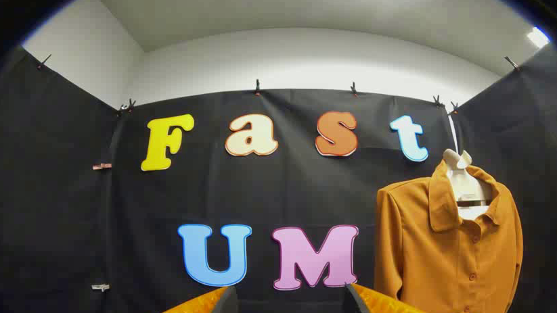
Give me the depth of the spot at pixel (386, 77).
122 centimeters.

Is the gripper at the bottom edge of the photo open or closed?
Open

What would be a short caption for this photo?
Colorful letters and a hanging shirt

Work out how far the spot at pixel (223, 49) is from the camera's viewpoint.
138 centimeters.

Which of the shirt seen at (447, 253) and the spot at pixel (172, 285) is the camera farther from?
The spot at pixel (172, 285).

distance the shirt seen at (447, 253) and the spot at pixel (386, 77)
128 centimeters.

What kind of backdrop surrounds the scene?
Black fabric curtains

